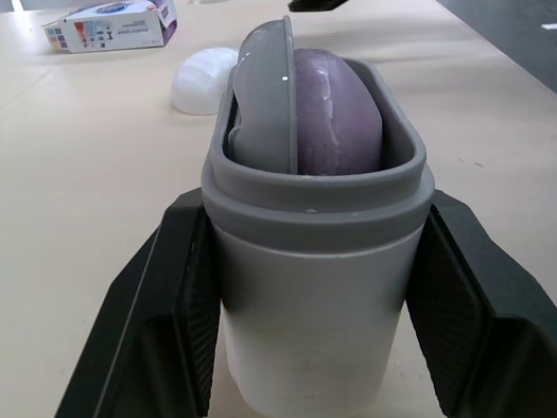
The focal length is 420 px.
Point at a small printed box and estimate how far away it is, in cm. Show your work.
Pixel: (132, 23)
Edges: (48, 37), (176, 18)
Size in the image = √((176 - 48)² + (37 - 18)²) = 129 px
True size ≈ 12.9 cm
Depth = focal length × true size / size in the image = 420 × 12.9 / 129 = 42.0 cm
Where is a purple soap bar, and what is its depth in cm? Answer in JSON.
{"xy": [338, 115], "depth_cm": 7.3}
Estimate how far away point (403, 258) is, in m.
0.072
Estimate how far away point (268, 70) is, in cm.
7.5
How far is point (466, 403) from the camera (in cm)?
6.7
